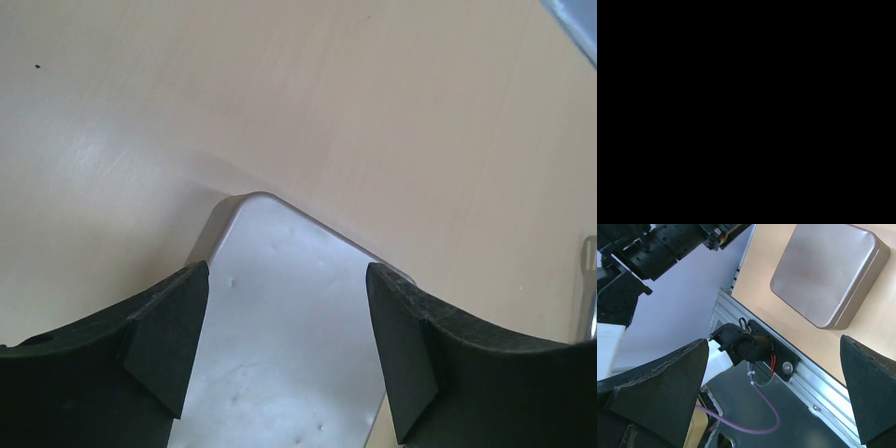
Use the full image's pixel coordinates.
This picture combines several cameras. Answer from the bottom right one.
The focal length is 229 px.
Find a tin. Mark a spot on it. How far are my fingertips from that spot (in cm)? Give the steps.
Where the fingertips would meet: at (773, 342), depth ≈ 14.9 cm
Tin: at (826, 277), depth ≈ 40.7 cm
Forward = object depth - fingertip depth = 40.7 - 14.9 = 25.8 cm
Right of the fingertips ≈ 8.5 cm
Down from the fingertips ≈ -8.4 cm
Distance = √(forward² + right² + down²) = √(25.8² + 8.5² + (-8.4)²) = 28.4 cm
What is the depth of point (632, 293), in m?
0.296
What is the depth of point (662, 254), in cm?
29.9
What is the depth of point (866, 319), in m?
0.419
